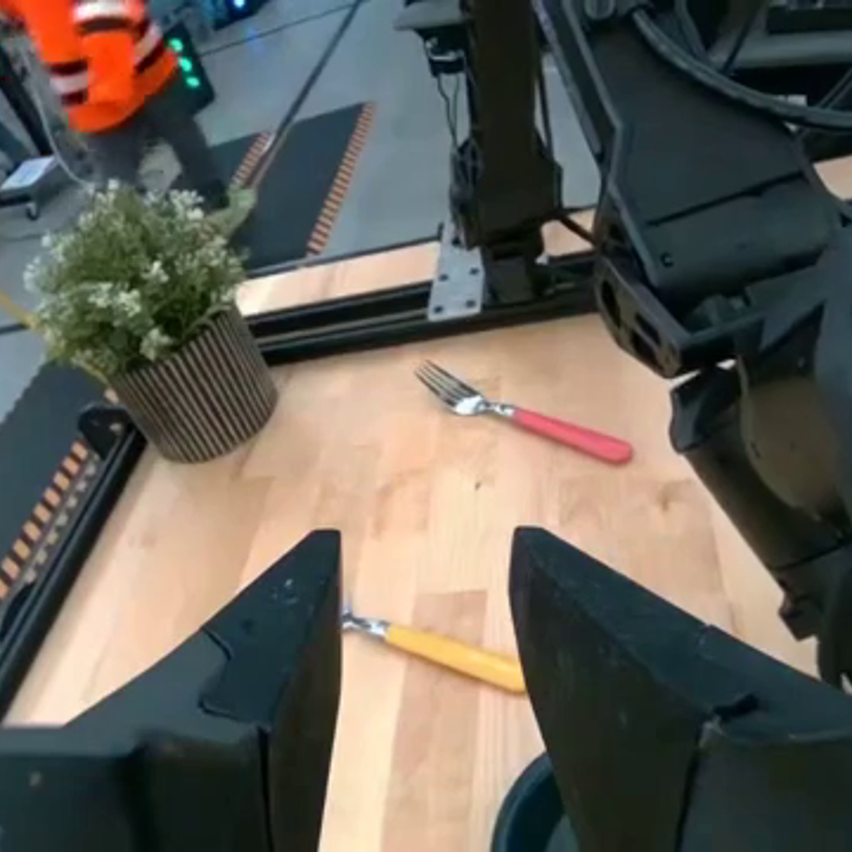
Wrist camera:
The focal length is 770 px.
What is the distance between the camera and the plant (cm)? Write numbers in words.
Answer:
fifty-eight centimetres
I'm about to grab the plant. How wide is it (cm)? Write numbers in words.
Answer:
sixteen centimetres
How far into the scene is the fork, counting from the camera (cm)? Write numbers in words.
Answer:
sixty-four centimetres
